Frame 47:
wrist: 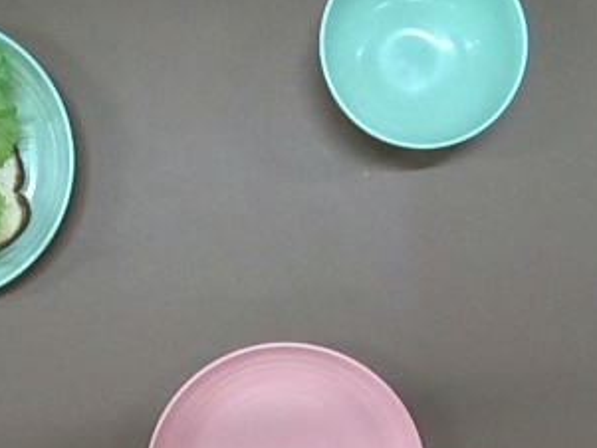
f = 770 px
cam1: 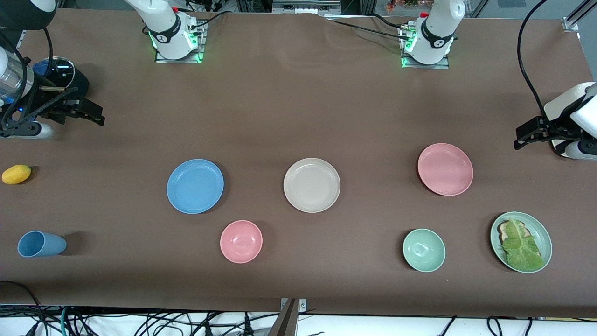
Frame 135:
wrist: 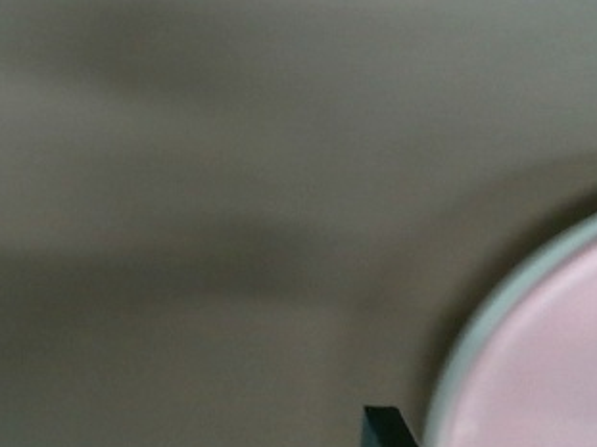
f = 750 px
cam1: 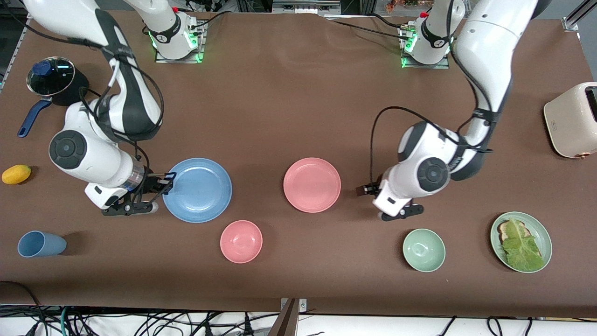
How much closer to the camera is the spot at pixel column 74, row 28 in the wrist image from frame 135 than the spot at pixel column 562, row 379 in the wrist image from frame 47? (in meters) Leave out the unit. 0.338
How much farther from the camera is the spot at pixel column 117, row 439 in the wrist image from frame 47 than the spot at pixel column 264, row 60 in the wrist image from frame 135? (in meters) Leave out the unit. 0.302
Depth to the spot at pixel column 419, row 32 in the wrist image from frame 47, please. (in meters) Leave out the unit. 0.561
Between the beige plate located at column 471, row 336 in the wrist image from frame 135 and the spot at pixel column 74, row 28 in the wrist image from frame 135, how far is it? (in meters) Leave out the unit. 0.170
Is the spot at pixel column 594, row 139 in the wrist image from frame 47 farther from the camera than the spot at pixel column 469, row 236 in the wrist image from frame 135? Yes
